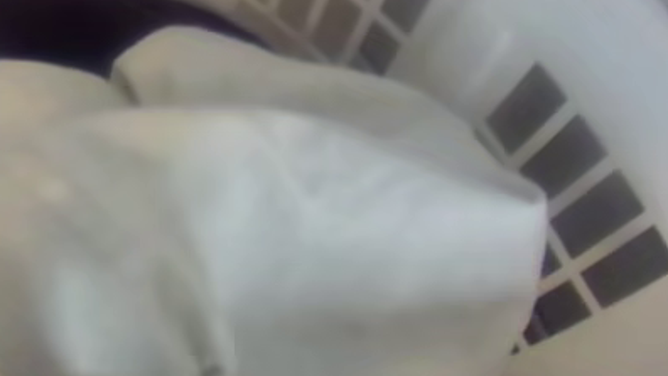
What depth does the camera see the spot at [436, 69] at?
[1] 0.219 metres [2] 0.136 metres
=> 1
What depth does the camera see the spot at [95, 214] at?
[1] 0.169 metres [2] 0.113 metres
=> 2
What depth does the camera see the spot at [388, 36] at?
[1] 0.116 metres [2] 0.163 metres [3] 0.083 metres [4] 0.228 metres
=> 4
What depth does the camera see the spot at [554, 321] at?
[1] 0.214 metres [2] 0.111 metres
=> 1
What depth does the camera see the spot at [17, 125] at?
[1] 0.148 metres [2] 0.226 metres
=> 1
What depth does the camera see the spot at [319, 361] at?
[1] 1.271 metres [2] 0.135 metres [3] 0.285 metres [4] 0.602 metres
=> 2
